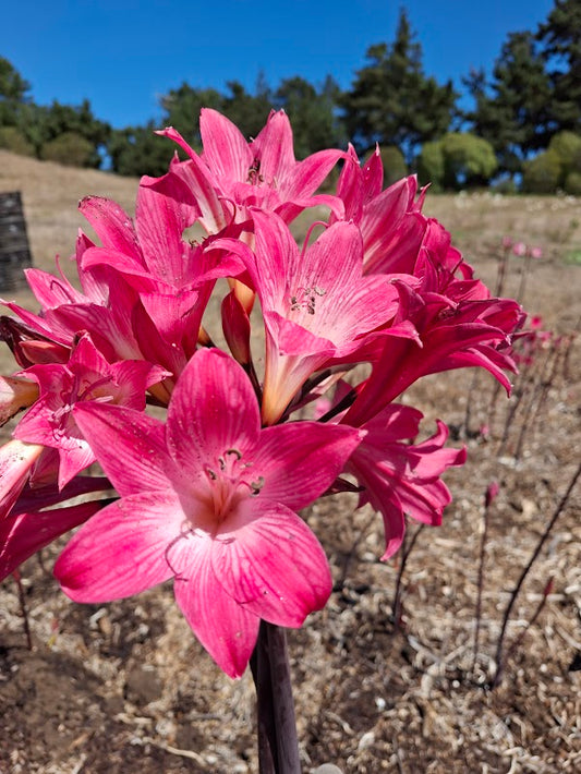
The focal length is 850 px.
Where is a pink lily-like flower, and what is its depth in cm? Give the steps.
Location: (208, 509)
Opposite edges: (192, 359), (241, 673)
Size in pixels = sqrt((241 - 192)^2 + (673 - 359)^2) = 318 px
Physical size ≈ 10.1 cm
Depth = focal length * physical size / size in pixels = 850 * 10.1 / 318 = 27.0 cm
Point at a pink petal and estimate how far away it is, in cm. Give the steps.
Location: (214, 608)
Opposite edges: (182, 542), (243, 672)
Size in pixels = sqrt((243 - 182)^2 + (672 - 542)^2) = 144 px
Physical size ≈ 4.4 cm
Depth = focal length * physical size / size in pixels = 850 * 4.4 / 144 = 26.0 cm
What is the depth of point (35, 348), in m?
0.29
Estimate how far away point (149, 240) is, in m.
0.31
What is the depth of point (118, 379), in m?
0.29
